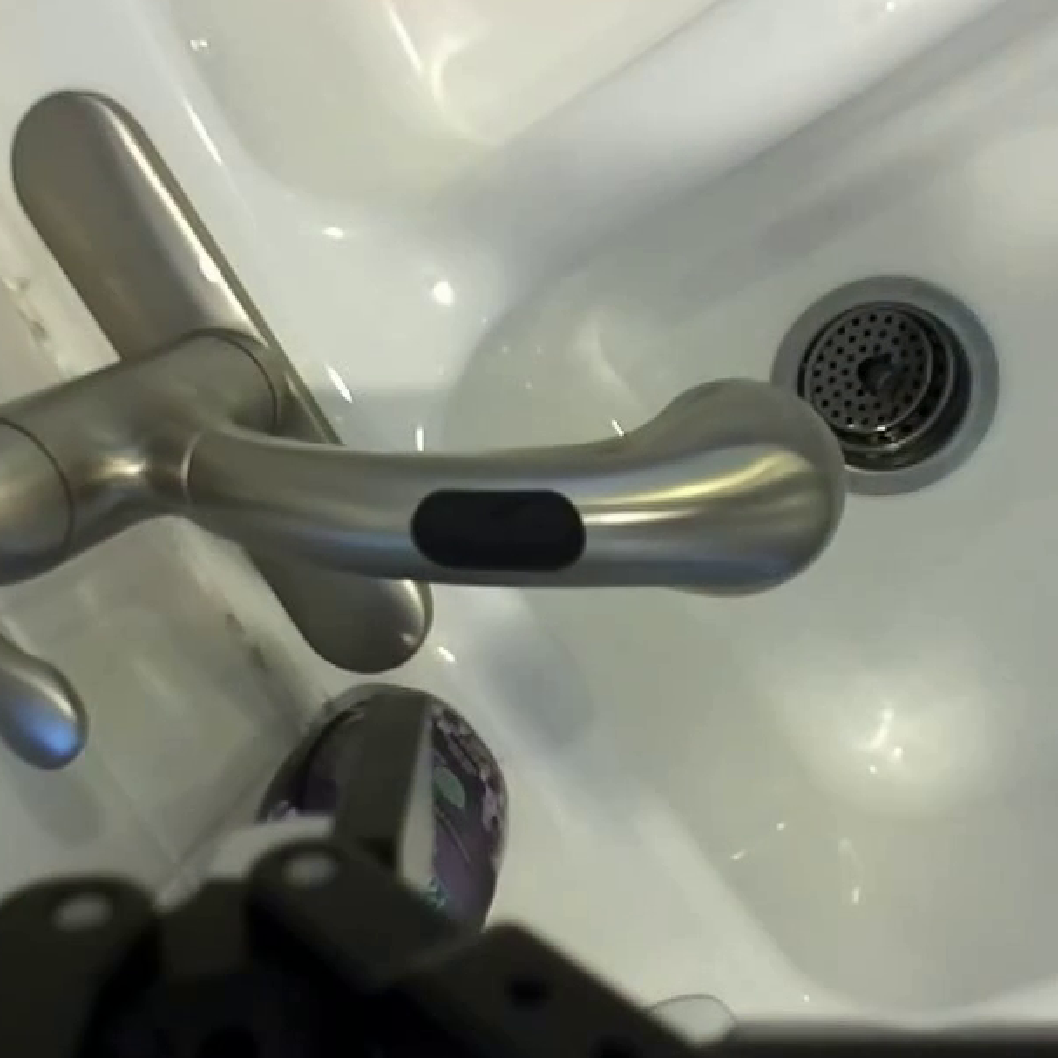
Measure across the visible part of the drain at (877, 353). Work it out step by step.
True span ≈ 10.9 cm
Opposite edges: (834, 294), (958, 462)
Apparent span = √((958 - 834)² + (462 - 294)²) = 209 px
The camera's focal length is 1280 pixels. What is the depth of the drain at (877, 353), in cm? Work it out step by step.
Distance = focal length × true span / apparent span = 1280 × 10.9 / 209 = 66.8 cm
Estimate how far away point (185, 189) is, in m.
0.502
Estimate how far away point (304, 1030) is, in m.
0.114
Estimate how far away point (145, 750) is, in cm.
47.7
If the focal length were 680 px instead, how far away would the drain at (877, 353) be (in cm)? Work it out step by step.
Distance = focal length × true span / apparent span = 680 × 10.9 / 209 = 35.5 cm
